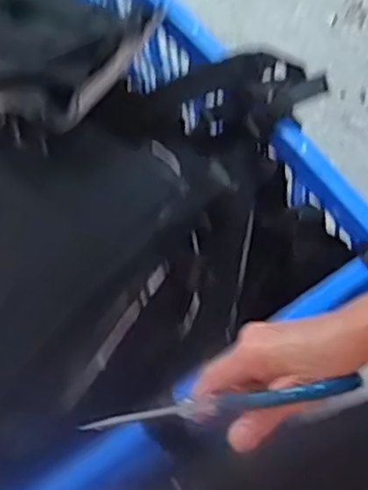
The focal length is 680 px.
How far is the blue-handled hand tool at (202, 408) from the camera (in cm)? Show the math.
Edge pixels: (93, 420), (362, 384)
Actual size across the line of sight: about 17.8 cm
Apparent size = sqrt((362 - 93)^2 + (420 - 384)^2) = 271 px
Depth = focal length * actual size / apparent size = 680 * 17.8 / 271 = 44.7 cm
